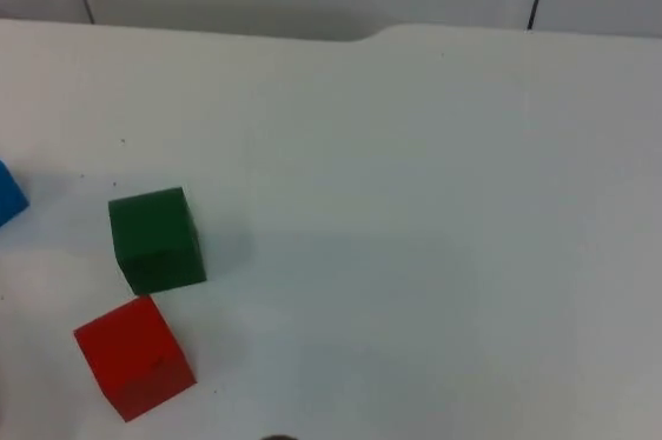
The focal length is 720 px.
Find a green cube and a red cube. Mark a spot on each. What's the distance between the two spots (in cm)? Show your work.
Green cube: pixel (158, 253), depth ≈ 46.0 cm
Red cube: pixel (134, 355), depth ≈ 42.0 cm
Gap across the image ≈ 6.2 cm
Depth gap = 46.0 - 42.0 = 4.0 cm
Distance = √(gap across the image² + depth gap²) = √(6.2² + 4.0²) = 7.4 cm
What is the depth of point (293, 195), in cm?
54.3
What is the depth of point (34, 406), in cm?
45.8
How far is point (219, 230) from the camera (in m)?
0.527
